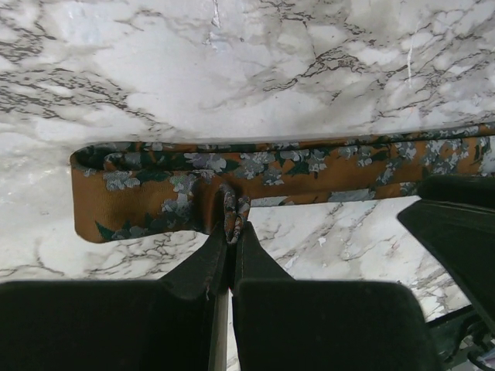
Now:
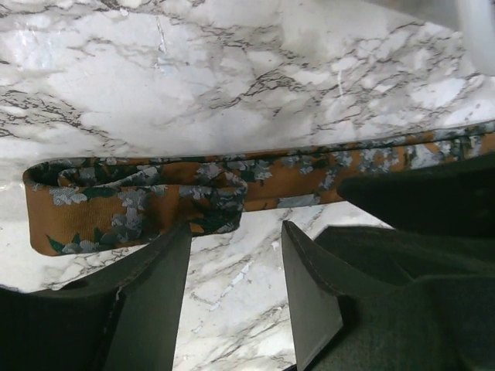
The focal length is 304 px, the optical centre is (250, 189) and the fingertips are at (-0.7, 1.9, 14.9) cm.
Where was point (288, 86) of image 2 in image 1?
[350, 66]
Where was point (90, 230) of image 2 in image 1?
[141, 216]
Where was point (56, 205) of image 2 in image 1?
[109, 191]
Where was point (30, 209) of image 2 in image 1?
[76, 194]
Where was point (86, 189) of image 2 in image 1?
[139, 173]
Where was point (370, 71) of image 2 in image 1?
[445, 49]
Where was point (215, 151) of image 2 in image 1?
[266, 139]
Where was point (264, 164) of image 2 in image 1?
[320, 154]
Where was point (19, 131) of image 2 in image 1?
[65, 112]
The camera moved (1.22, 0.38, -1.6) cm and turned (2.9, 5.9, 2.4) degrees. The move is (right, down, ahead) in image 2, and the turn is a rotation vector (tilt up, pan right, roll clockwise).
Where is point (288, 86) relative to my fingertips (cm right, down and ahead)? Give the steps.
Match in image 1: (350, 66)
Lens distortion: small
With the camera's turn undone = (350, 66) rotated by (-2.9, -5.9, -2.4) degrees = (310, 83)
Shift in x = 310 - 288 = 22 px
Pixels from centre = 310 - 250 = 60 px
Depth = (focal length * move right - pixels from centre * move ahead) / shift = (304 * 1.22 - 60 * (-1.6)) / 22 = (370.88 - (-96)) / 22 = 466.88 / 22 = 21.2 cm
Right of the camera = (x - centre x) * depth / focal length = (288 - 250) * 21.2 / 304 = 2.6 cm
Down from the camera = (y - centre y) * depth / focal length = (86 - 189) * 21.2 / 304 = -7.2 cm
Offset = (right, down, depth) - fingertips = (2.6, -7.2, 21.2) - (-0.7, 1.9, 14.9) = (3.3, -9.1, 6.3) cm
Between the fingers? no
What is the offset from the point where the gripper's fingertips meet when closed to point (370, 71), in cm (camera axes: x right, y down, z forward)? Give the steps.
Match in image 1: (445, 49)
Lens distortion: small
With the camera's turn undone = (445, 49) rotated by (-2.9, -5.9, -2.4) degrees = (395, 68)
Shift in x = 395 - 370 = 25 px
Pixels from centre = 395 - 250 = 145 px
Depth = (focal length * move right - pixels from centre * move ahead) / shift = (304 * 1.22 - 145 * (-1.6)) / 25 = (370.88 - (-232)) / 25 = 602.88 / 25 = 24.1 cm
Right of the camera = (x - centre x) * depth / focal length = (370 - 250) * 24.1 / 304 = 9.5 cm
Down from the camera = (y - centre y) * depth / focal length = (71 - 189) * 24.1 / 304 = -9.4 cm
Offset = (right, down, depth) - fingertips = (9.5, -9.4, 24.1) - (-0.7, 1.9, 14.9) = (10.2, -11.3, 9.2) cm
Between the fingers? no
